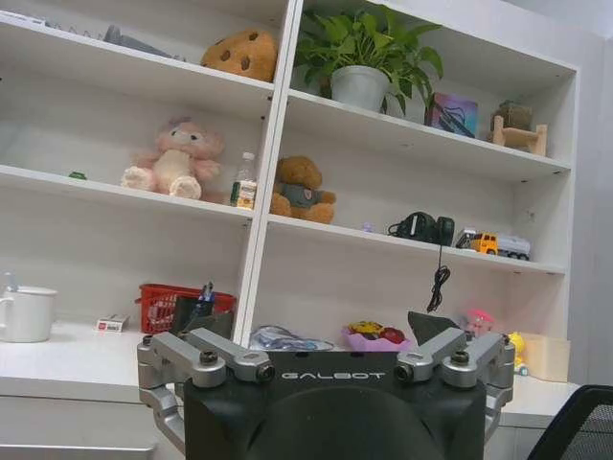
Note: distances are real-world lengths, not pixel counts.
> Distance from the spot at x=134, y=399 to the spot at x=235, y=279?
approx 61.3 centimetres
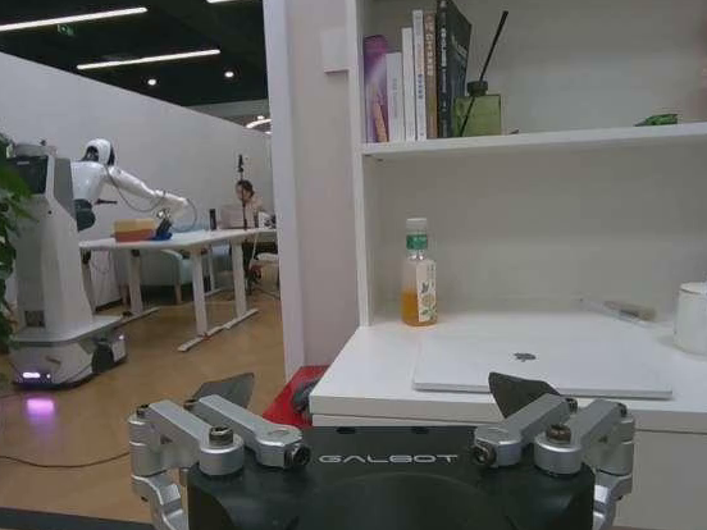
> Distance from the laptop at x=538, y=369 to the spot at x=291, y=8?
approx 95.8 centimetres
